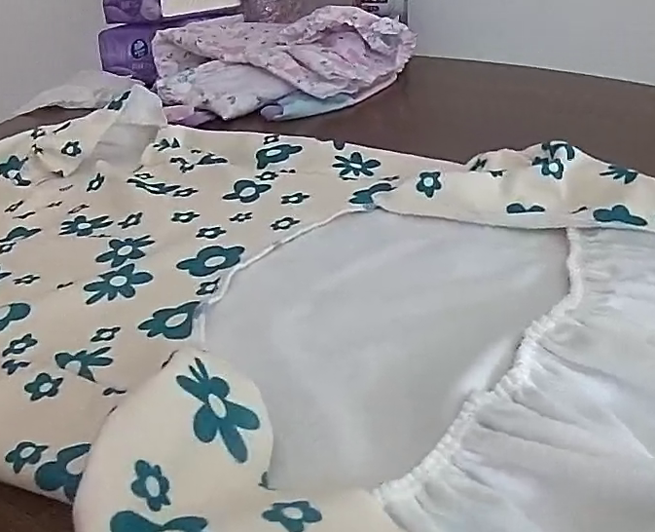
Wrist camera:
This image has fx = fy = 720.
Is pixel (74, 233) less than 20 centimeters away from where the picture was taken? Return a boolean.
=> False
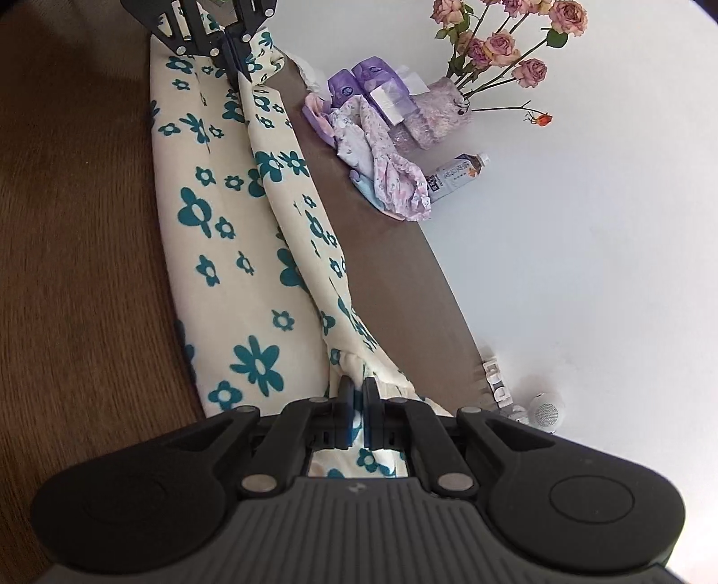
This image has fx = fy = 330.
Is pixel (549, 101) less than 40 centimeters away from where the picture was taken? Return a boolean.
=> False
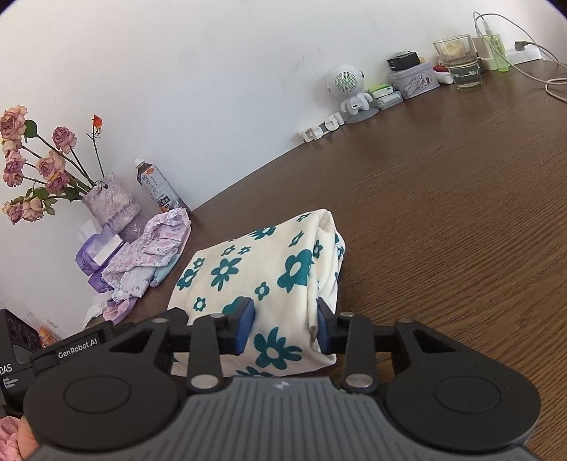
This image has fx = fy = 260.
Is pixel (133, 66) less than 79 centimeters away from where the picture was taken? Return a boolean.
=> True
